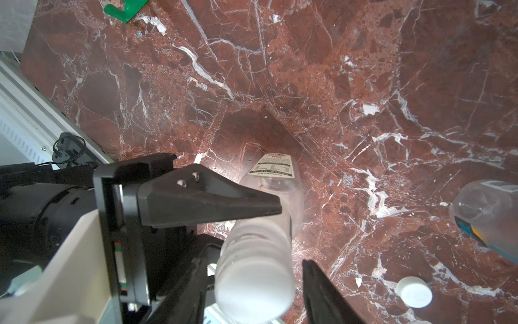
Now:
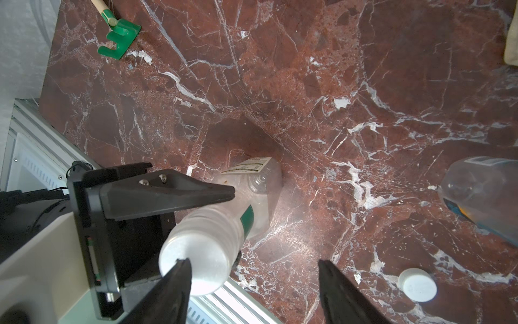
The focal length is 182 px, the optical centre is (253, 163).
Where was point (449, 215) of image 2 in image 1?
[454, 231]
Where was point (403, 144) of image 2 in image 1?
[424, 159]
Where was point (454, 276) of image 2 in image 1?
[448, 287]
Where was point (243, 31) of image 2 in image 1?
[275, 15]
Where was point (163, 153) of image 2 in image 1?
[169, 137]
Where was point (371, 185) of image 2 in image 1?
[386, 196]
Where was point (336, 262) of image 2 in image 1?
[340, 264]
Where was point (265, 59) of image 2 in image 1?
[297, 50]
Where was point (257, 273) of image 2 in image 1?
hidden
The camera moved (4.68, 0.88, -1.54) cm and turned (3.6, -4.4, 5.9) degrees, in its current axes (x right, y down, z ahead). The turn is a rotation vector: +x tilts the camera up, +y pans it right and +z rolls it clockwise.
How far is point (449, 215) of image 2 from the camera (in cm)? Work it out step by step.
Same point in image 1: (454, 231)
Lens distortion: small
With the camera's turn undone = (454, 231) rotated by (-3.6, 4.4, -5.9) degrees = (501, 227)
Parallax in x = 501 - 449 = 52 px
Pixels from centre = 501 - 253 = 248 px
Depth = (focal length * move right - pixels from centre * move ahead) / parallax = (182 * 4.68 - 248 * (-1.54)) / 52 = (851.76 - (-381.92)) / 52 = 1233.68 / 52 = 23.7 cm
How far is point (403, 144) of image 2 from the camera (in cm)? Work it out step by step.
Same point in image 1: (424, 159)
Lens distortion: small
With the camera's turn undone = (424, 159) rotated by (-3.6, 4.4, -5.9) degrees = (451, 151)
Parallax in x = 451 - 403 = 48 px
Pixels from centre = 451 - 253 = 198 px
Depth = (focal length * move right - pixels from centre * move ahead) / parallax = (182 * 4.68 - 198 * (-1.54)) / 48 = (851.76 - (-304.92)) / 48 = 1156.68 / 48 = 24.1 cm
